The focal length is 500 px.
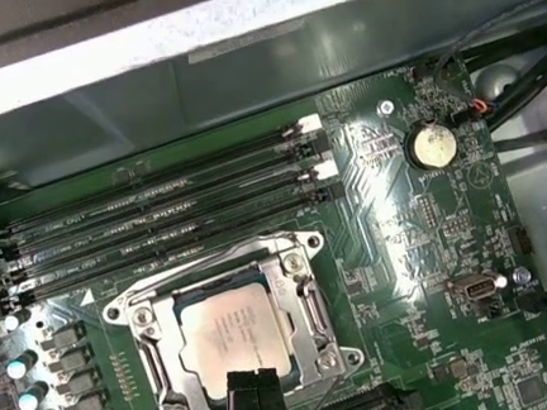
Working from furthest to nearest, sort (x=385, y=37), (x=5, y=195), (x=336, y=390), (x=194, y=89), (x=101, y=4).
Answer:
(x=336, y=390) → (x=5, y=195) → (x=385, y=37) → (x=194, y=89) → (x=101, y=4)

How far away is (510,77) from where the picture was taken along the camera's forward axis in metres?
0.26

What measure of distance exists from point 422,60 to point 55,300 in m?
0.20

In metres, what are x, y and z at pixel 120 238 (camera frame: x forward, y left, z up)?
(0.215, 0.067, -0.015)

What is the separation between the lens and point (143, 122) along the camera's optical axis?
0.537 ft

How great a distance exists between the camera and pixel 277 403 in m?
0.13

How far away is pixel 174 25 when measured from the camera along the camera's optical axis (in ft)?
0.24

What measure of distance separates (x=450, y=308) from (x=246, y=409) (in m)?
0.14

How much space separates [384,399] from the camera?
229mm

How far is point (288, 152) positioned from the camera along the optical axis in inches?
8.83

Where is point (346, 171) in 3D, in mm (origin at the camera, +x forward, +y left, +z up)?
(233, -33, 15)

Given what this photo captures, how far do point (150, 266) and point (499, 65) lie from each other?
19.9 cm

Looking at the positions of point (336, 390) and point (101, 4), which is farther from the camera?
point (336, 390)

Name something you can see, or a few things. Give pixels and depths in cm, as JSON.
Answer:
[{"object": "coin battery", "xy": [431, 146], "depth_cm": 23.3}, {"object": "silvery cpu cover", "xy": [298, 266], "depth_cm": 22.3}]

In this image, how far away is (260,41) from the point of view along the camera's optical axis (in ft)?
0.41

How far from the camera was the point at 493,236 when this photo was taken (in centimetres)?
24.3

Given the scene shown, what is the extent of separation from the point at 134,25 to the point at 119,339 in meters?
0.17

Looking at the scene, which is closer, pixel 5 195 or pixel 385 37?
pixel 385 37
